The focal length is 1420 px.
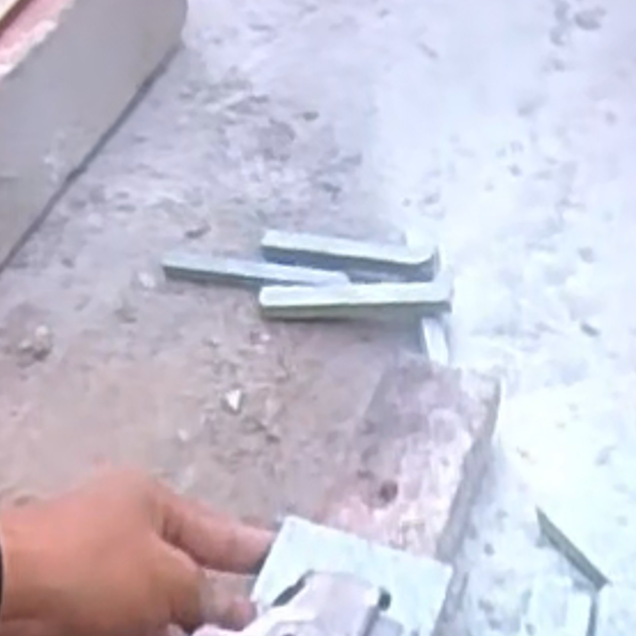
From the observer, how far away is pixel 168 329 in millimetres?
730

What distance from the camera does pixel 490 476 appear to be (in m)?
0.64

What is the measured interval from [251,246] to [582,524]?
24.5 cm

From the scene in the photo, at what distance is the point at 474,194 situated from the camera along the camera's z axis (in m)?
0.81

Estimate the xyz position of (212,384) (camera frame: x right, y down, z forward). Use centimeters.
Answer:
(-5.2, 3.3, 70.4)

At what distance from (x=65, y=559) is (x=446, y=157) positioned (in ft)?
1.39

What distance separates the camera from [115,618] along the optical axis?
48.1cm

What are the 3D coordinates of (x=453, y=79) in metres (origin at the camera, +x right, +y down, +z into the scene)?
(0.086, -0.152, 0.892)

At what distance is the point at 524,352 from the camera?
2.357ft

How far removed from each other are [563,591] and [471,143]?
1.082 ft

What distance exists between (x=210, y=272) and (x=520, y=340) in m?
0.17

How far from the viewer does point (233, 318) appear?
0.73 metres

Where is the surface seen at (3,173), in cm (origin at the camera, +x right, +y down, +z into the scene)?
(-16.8, -7.7, 75.5)

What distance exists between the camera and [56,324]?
29.12 inches

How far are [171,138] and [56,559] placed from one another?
428 millimetres

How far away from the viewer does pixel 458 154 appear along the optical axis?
32.85 inches

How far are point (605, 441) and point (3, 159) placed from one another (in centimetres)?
34.4

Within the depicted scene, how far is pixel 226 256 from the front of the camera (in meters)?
0.76
